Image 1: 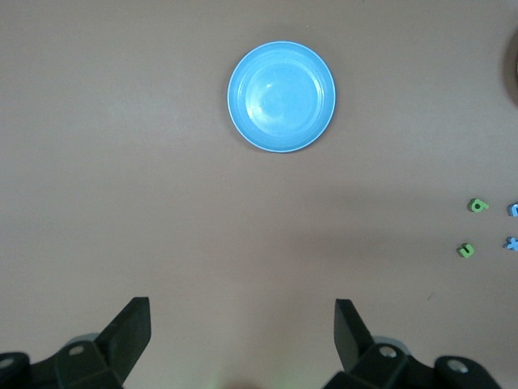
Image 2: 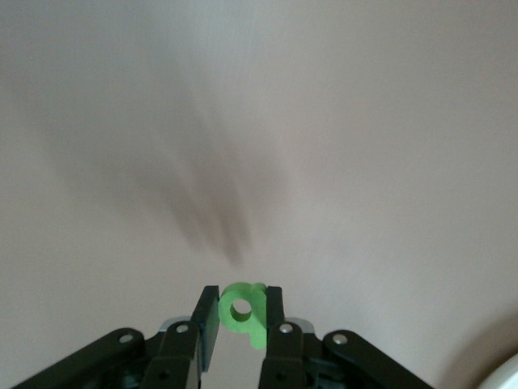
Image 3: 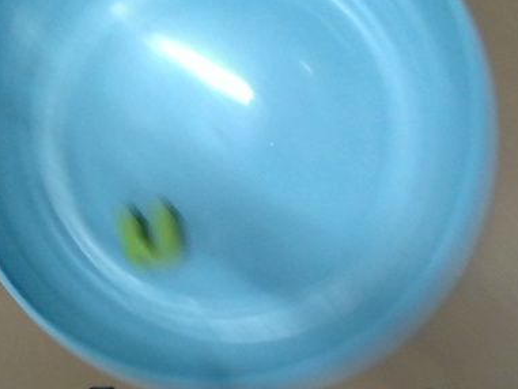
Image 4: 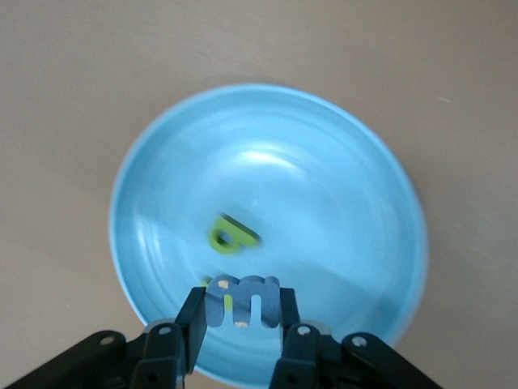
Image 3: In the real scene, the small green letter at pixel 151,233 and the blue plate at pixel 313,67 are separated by 9.5 cm, point to point.
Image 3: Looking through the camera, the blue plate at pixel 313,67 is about 21.2 cm away.
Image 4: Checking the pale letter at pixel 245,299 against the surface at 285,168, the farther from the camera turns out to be the surface at 285,168.
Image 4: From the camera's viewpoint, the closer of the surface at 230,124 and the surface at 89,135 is the surface at 230,124.
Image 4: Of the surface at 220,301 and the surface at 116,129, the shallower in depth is the surface at 220,301.
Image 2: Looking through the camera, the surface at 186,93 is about 19.7 cm away.
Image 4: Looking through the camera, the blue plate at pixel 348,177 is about 19.1 cm away.
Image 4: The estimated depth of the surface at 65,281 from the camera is 26.5 cm.
